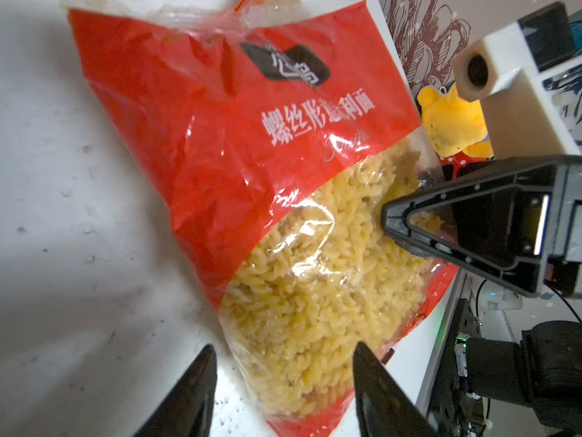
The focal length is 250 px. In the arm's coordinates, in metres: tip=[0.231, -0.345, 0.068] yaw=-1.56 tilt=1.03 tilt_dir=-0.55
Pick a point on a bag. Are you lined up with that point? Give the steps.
Bag: pixel (259, 105)
Going straight down, the gripper lands at: (257, 347)
Offset right in the picture ≈ -0.026 m
Offset up in the picture ≈ 0.086 m
Picture right, in the arm's axes = (cos(yaw), sin(yaw)) = (cos(-1.56), sin(-1.56)) = (0.011, -1.000)
Picture up, in the arm's axes = (-sin(yaw), cos(yaw)) = (1.000, 0.011)
Move = offset right * picture right + offset up * picture up = -0.026 * (0.011, -1.000) + 0.086 * (1.000, 0.011) = (0.086, 0.027) m
Target = tip + move = (0.231, -0.345) + (0.086, 0.027) = (0.317, -0.318) m
Distance to move = sqrt(0.086^2 + 0.027^2) = 0.090 m
Lined up (within 0.02 m)? 0.090 >= 0.02, so no
